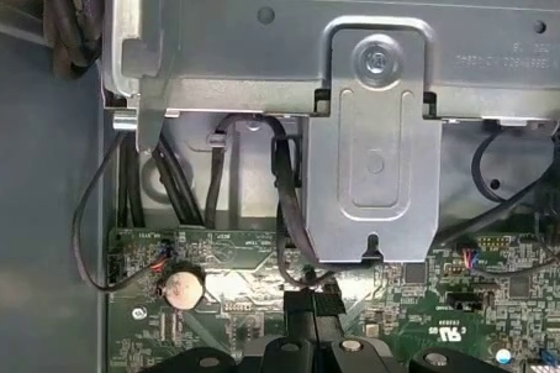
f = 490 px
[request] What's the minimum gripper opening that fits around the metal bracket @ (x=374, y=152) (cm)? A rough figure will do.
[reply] 5 centimeters.
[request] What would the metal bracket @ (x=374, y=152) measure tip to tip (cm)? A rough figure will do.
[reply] 7 centimeters.
